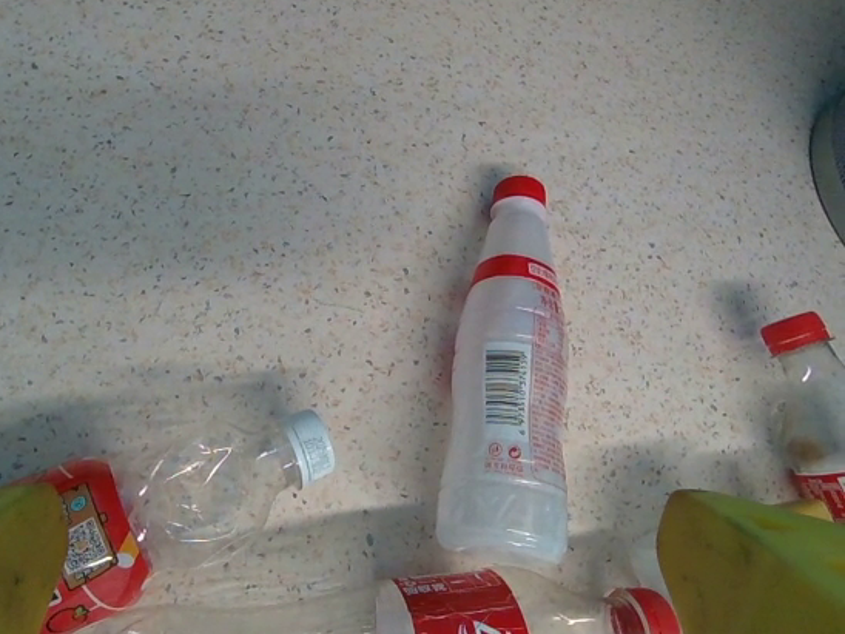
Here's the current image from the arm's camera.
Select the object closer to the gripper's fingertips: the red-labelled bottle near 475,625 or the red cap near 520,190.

The red-labelled bottle

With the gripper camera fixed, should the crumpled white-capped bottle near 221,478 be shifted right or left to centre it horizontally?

Right

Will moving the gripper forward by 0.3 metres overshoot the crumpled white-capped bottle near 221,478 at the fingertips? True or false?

True

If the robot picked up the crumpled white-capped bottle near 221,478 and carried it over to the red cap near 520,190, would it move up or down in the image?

Up

